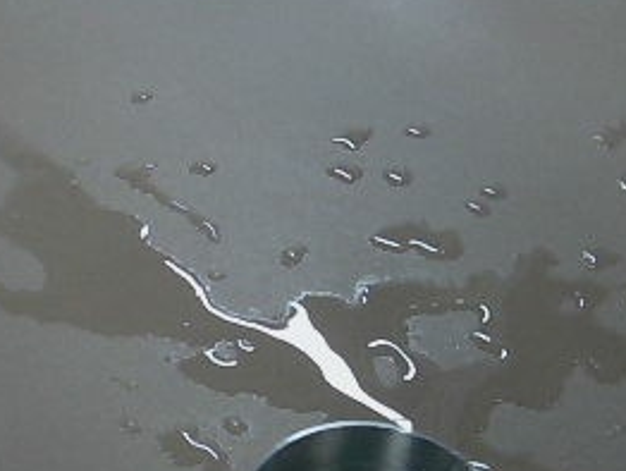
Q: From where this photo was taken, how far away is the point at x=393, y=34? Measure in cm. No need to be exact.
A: 51 cm
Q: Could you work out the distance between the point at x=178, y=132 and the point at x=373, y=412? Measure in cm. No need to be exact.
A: 15 cm
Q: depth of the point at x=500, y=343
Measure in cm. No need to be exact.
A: 37 cm
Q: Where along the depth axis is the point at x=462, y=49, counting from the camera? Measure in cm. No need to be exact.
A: 50 cm
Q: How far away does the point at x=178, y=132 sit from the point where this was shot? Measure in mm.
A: 441 mm
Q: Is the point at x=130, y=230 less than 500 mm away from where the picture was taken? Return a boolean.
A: true
